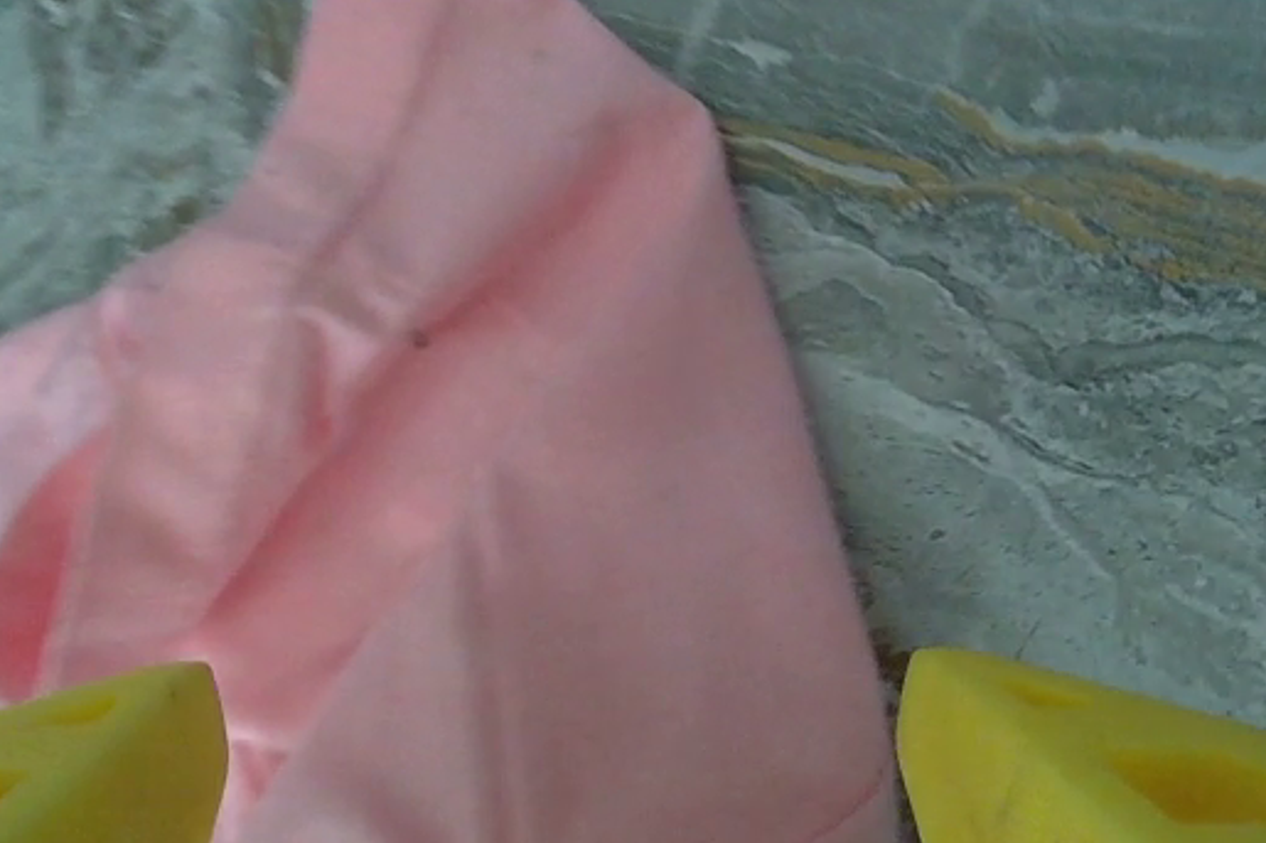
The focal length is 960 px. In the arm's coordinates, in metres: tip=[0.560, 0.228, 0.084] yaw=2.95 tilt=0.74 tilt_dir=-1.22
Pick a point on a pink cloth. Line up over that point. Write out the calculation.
Pink cloth: at (431, 448)
Going straight down, the gripper lands at: (683, 646)
Offset right in the image ≈ -0.043 m
Offset up in the image ≈ 0.028 m
Image right, in the arm's axes = (cos(yaw), sin(yaw)) = (cos(2.95), sin(2.95)) = (-0.982, 0.190)
Image up, in the arm's axes = (-sin(yaw), cos(yaw)) = (-0.190, -0.982)
Move = offset right · image right + offset up · image up = -0.043 · (-0.982, 0.190) + 0.028 · (-0.190, -0.982) = (0.037, -0.036) m
Target = tip + move = (0.560, 0.228) + (0.037, -0.036) = (0.597, 0.192) m
Length of the move = √(0.037² + (-0.036)²) = 0.052 m
Lined up before the move (within 0.02 m)? 0.052 ≥ 0.02, so no
